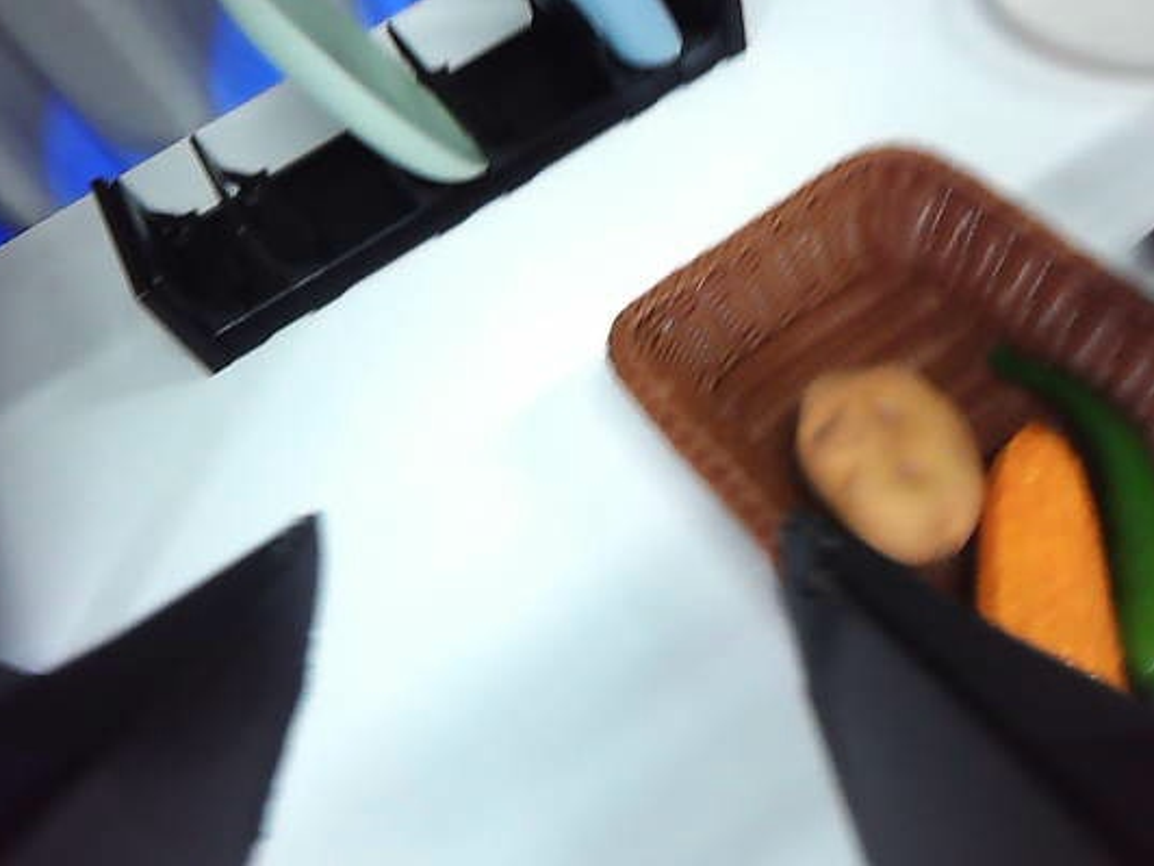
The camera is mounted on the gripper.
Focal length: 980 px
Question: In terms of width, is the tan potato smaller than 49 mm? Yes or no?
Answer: no

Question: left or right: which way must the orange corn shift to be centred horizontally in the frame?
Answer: left

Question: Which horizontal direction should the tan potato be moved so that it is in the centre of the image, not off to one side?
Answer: left

